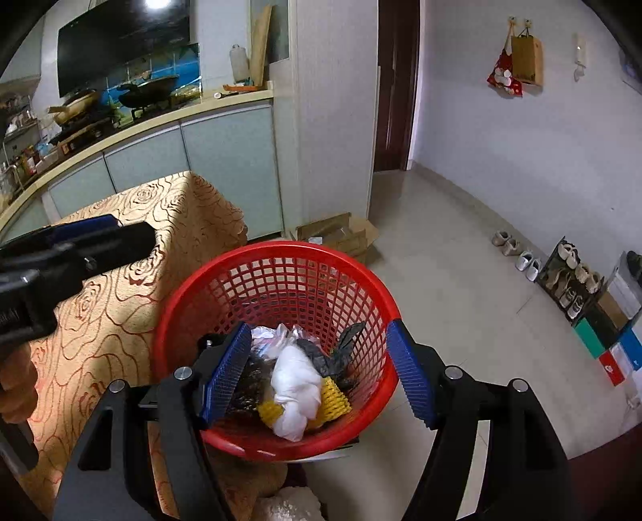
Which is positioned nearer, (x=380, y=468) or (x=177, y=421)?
(x=177, y=421)

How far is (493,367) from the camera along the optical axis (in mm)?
760

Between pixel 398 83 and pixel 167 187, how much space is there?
1968 millimetres

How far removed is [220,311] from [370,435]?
0.699 metres

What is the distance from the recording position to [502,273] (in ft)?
3.715

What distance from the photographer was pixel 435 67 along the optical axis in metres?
1.331

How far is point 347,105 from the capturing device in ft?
2.365

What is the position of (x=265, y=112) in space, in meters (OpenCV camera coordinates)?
(-0.222, -0.622, 0.862)

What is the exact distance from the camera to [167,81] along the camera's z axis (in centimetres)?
72.4

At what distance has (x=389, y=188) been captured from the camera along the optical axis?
1.805 m

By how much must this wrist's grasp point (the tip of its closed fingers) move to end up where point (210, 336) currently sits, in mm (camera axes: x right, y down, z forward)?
(-93, 25, 60)

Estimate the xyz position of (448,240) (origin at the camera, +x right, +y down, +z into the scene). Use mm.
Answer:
(780, -136, 1339)

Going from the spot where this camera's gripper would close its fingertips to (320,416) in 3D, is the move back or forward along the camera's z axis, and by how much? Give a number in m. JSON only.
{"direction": "forward", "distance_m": 0.062}

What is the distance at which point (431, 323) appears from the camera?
95.0 centimetres

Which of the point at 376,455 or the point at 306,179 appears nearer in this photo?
the point at 376,455

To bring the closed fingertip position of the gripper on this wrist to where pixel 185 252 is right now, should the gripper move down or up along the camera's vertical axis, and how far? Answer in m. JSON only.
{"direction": "up", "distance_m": 0.052}

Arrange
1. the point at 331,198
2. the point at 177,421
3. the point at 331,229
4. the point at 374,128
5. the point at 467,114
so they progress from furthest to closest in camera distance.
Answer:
the point at 467,114, the point at 331,229, the point at 331,198, the point at 374,128, the point at 177,421

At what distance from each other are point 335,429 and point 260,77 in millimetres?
1108

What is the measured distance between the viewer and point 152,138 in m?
0.714

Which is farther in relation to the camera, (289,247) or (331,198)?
(331,198)

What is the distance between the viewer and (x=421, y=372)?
7.6 cm

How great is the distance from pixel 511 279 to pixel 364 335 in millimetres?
1359

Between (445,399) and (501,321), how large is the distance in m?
1.207

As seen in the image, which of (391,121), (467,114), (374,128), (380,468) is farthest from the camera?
(391,121)

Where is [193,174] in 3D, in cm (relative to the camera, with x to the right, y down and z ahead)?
(-25.7, -18.1, 43.6)

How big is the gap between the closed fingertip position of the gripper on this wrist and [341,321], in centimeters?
15.7

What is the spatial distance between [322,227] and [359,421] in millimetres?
930
